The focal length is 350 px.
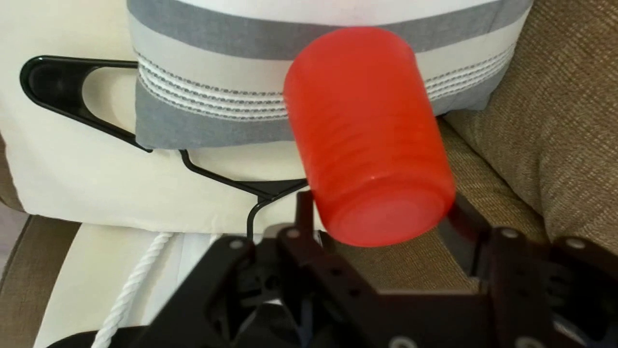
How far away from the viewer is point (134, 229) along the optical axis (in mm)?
469

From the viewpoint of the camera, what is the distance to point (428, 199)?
13.9 cm

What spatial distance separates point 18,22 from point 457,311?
0.349m

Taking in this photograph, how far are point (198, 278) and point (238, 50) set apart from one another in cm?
14.5

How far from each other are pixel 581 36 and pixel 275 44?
23.6cm

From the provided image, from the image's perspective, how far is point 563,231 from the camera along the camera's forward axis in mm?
338

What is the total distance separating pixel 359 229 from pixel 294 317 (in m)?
0.049

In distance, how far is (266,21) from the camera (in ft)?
0.624

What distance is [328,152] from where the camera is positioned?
142mm

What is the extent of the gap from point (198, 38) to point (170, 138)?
0.320 ft

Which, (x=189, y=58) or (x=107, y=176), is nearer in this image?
(x=189, y=58)

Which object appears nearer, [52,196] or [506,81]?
[506,81]

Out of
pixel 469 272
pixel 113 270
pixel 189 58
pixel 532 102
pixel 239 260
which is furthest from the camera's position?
pixel 113 270

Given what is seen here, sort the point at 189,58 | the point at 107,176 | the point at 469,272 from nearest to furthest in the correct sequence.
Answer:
the point at 469,272, the point at 189,58, the point at 107,176

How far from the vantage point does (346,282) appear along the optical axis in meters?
0.091

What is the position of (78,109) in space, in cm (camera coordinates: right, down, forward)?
(-19.7, -5.5, 30.1)

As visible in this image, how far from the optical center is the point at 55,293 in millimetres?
427

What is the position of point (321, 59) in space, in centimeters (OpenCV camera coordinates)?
(0.5, -5.1, 15.5)

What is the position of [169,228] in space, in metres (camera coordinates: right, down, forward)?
(-0.173, 0.066, 0.433)

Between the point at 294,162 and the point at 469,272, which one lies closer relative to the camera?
the point at 469,272

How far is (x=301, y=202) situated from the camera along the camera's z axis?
150 millimetres

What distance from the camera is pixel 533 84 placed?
1.015ft
